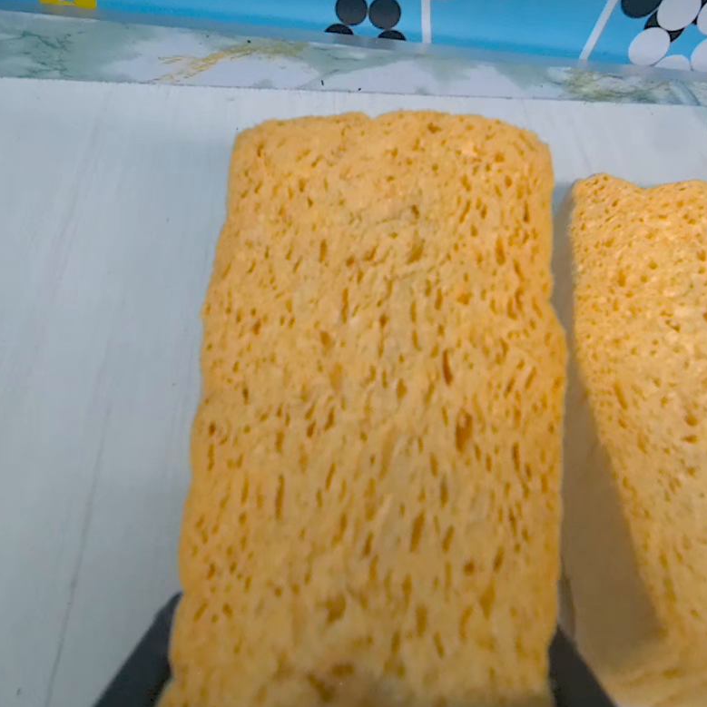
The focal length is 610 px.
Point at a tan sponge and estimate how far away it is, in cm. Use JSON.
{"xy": [355, 706], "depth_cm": 7.0}
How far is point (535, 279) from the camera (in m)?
0.094
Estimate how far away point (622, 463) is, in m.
0.114
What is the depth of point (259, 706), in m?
0.069
